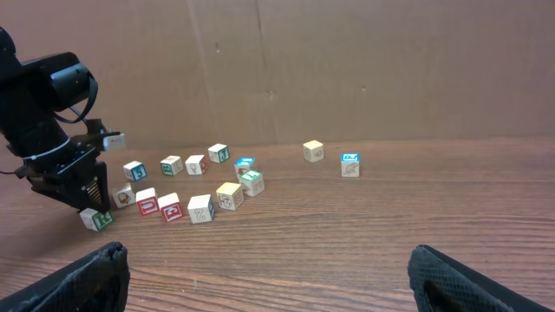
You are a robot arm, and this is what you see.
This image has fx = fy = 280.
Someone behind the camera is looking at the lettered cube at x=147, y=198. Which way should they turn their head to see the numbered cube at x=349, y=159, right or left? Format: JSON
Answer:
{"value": "right"}
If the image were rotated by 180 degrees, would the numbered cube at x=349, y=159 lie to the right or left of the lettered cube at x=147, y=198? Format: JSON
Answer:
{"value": "left"}
